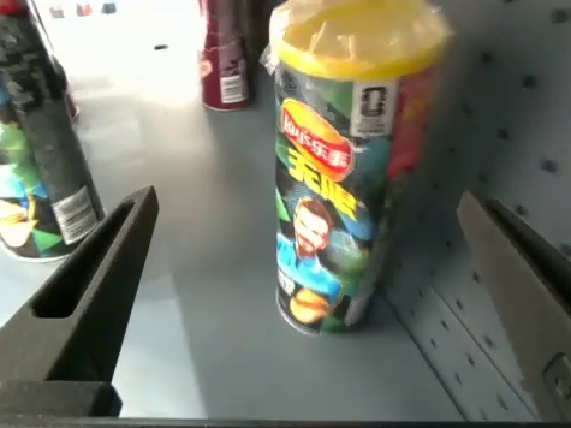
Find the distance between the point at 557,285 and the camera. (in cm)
8.6 cm.
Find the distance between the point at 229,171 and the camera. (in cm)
42.1 cm.
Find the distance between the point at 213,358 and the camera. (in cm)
28.2 cm.
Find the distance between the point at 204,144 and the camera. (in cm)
45.3 cm.
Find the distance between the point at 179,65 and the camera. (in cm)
59.7 cm.
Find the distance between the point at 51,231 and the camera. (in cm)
23.7 cm.
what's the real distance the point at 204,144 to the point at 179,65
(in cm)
21.8 cm.
